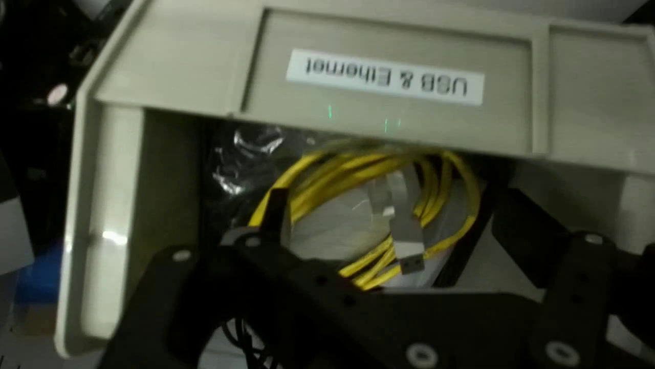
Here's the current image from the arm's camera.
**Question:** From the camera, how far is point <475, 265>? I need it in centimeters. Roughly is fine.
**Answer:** 24 centimetres

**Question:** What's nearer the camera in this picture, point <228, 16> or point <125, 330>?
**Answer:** Point <125, 330>

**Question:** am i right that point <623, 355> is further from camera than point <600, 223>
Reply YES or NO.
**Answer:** NO

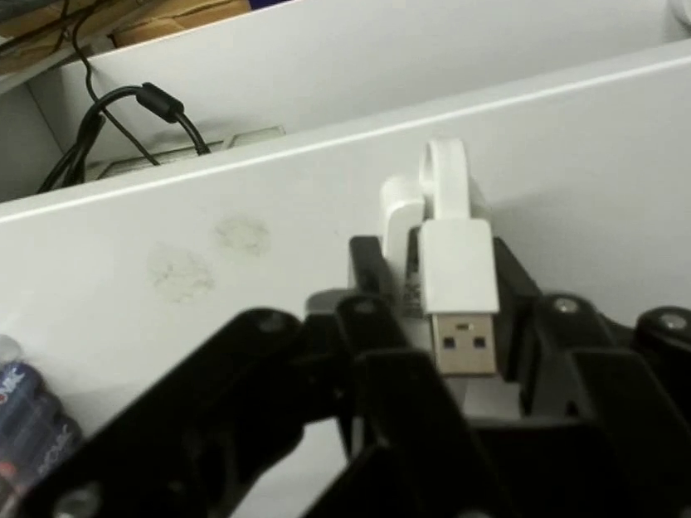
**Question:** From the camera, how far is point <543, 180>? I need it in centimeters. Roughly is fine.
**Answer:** 20 centimetres

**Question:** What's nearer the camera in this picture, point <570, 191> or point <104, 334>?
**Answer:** Point <570, 191>

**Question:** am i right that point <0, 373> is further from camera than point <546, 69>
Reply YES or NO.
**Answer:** NO

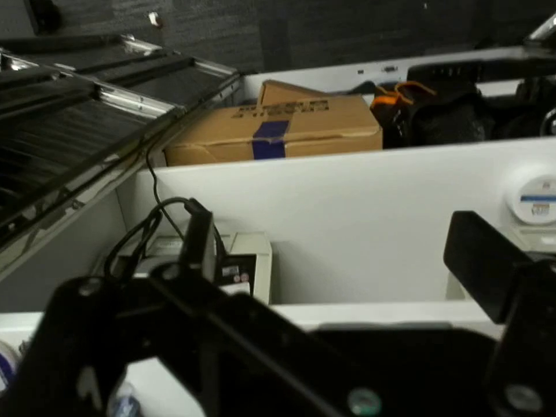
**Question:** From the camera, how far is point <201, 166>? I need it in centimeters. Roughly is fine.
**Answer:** 57 centimetres

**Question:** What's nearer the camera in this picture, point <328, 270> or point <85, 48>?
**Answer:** Point <328, 270>

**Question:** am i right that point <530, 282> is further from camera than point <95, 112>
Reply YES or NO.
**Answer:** NO

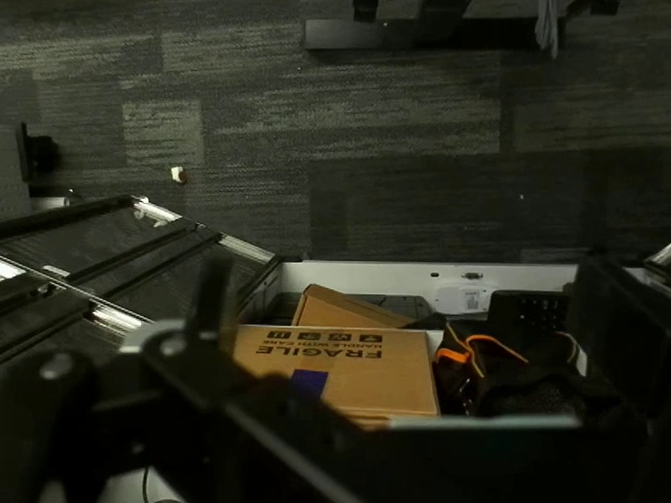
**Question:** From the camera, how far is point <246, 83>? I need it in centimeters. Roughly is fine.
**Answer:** 148 centimetres

